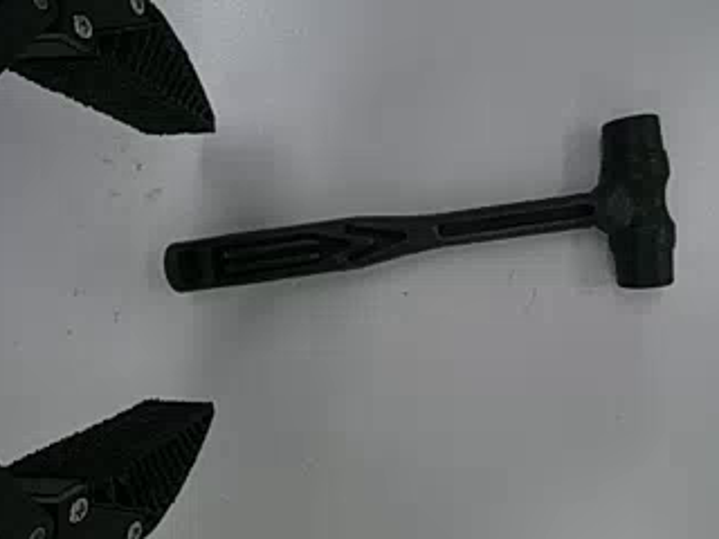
**Please report the distance between the lens and point (340, 510). Report lengths in meters.**
0.217 meters

**In three-dimensional space, how far apart are point (340, 510) and the handle at (387, 239)? Report lengths in meters.**
0.124 meters

**How far is point (621, 129) located from point (407, 457)? Report lengths in meters.**
0.166 meters

**What depth would a depth sensor at the camera report for the handle at (387, 239)? Report lengths in meters.**
0.193 meters

**Point (194, 227) is how far from the camera? Report lengths in meters.**
0.209 meters

**How far from the camera would you say point (387, 430) is? Report lengths in meters.**
0.215 meters

